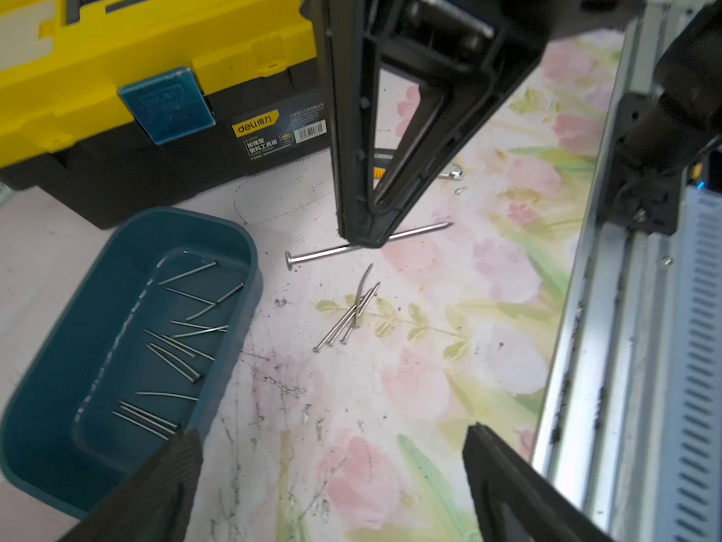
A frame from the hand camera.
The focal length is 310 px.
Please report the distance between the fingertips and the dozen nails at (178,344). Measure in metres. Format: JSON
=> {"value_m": 0.291}
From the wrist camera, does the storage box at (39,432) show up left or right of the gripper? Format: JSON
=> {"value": "left"}
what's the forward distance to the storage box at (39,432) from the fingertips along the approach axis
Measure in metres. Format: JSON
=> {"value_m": 0.121}
